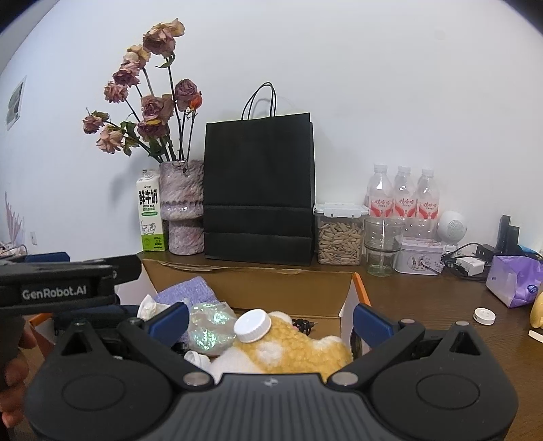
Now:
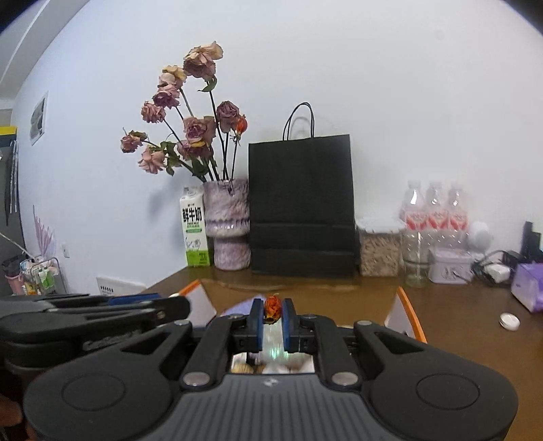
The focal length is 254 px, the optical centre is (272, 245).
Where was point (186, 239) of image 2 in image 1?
[141, 222]
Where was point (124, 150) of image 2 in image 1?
[86, 130]
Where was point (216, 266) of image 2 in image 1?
[170, 251]
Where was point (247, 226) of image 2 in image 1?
[201, 208]
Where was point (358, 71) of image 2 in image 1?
[327, 54]
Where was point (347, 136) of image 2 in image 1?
[307, 115]
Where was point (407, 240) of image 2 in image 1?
[370, 227]
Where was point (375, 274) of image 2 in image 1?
[334, 262]
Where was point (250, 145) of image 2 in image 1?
[208, 125]
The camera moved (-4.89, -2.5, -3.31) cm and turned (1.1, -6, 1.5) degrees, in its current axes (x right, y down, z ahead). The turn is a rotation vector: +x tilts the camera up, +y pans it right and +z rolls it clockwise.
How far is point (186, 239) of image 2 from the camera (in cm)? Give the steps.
Same point in image 1: (141, 222)
Lens distortion: too large to triangulate
Depth by eye ≈ 72.2 cm
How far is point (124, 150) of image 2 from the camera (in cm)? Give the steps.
Same point in image 1: (86, 130)
Lens distortion: too large to triangulate
Depth by eye ≈ 60.3 cm
